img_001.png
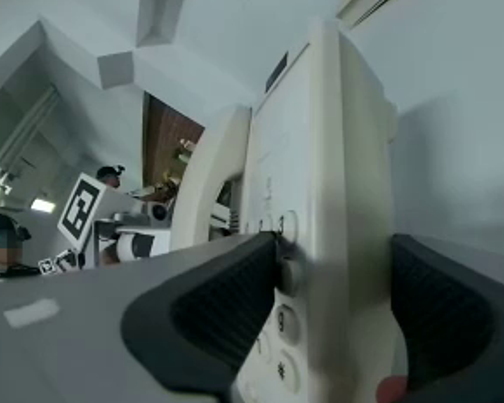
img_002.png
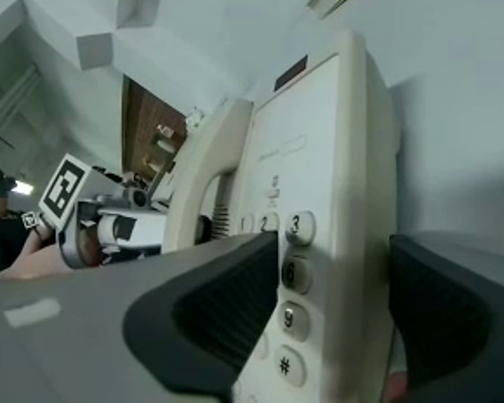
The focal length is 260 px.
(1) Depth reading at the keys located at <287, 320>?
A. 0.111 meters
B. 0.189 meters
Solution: A. 0.111 meters
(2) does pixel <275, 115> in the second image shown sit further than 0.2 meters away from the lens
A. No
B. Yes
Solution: A. No
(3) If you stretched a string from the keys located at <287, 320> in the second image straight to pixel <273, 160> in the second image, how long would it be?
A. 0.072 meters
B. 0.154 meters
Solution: A. 0.072 meters
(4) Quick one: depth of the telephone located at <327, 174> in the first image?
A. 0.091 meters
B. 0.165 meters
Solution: A. 0.091 meters
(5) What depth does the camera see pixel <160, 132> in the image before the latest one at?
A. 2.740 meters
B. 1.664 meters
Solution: A. 2.740 meters
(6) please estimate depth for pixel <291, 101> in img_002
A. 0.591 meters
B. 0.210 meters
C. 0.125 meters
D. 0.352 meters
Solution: C. 0.125 meters
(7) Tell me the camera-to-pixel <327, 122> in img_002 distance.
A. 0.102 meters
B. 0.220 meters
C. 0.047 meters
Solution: A. 0.102 meters
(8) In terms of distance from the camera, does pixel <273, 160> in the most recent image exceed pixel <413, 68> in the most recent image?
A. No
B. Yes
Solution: A. No
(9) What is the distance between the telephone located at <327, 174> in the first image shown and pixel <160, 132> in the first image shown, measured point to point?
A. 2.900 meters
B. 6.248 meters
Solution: A. 2.900 meters
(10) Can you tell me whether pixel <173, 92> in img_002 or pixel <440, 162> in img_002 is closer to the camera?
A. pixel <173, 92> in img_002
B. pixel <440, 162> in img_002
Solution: B. pixel <440, 162> in img_002
